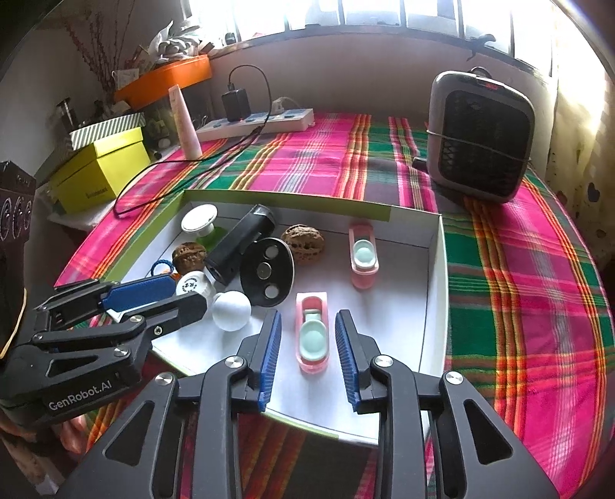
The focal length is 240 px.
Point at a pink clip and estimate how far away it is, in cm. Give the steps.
Position in the image: (310, 312)
Edges: (295, 332), (328, 332)
Apparent span = 328 − 295 = 33 px
True span ≈ 1.7 cm
Depth = focal length × true span ÷ apparent span = 240 × 1.7 ÷ 33 = 12.4 cm
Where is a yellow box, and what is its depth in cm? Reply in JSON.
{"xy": [114, 167], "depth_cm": 32.7}
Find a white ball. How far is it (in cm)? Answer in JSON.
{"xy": [231, 309], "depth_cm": 13.4}
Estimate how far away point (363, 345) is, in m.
0.090
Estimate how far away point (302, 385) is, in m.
0.120
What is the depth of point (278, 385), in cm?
12.1
